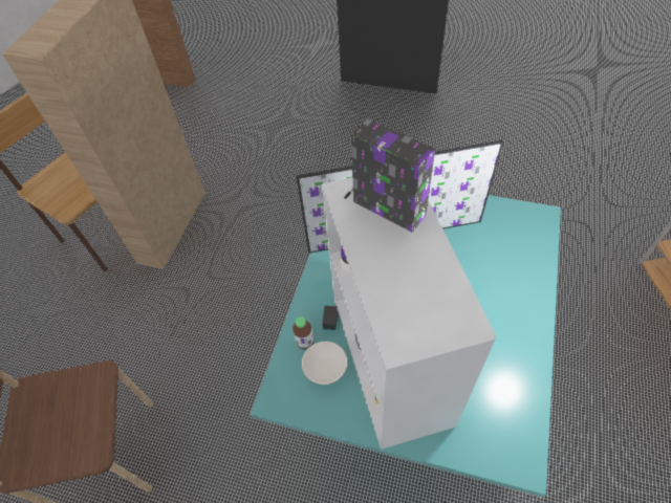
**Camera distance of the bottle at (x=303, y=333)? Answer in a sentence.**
Seen from the camera, the bottle at (x=303, y=333) lies at a depth of 5 ft.

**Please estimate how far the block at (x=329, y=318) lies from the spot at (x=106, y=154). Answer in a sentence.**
A string stretched from the block at (x=329, y=318) to the spot at (x=106, y=154) would measure 4 ft.

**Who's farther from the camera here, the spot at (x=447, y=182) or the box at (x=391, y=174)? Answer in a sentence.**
Of the spot at (x=447, y=182) and the box at (x=391, y=174), the camera is farther from the spot at (x=447, y=182).

